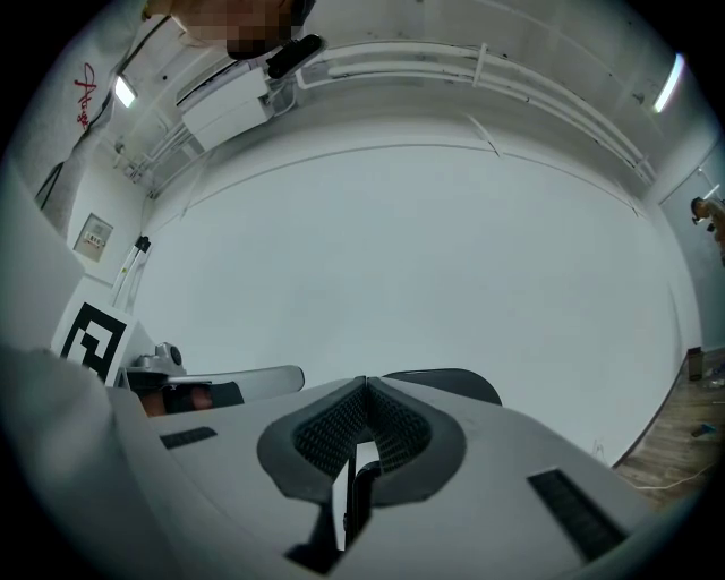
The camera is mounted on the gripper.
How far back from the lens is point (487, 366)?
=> 443 mm
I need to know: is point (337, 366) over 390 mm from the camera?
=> Yep
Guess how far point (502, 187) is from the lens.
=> 658 mm
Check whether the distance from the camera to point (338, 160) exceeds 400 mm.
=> Yep
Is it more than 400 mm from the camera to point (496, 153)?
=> Yep
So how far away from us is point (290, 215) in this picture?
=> 754 mm
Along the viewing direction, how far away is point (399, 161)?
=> 791 mm
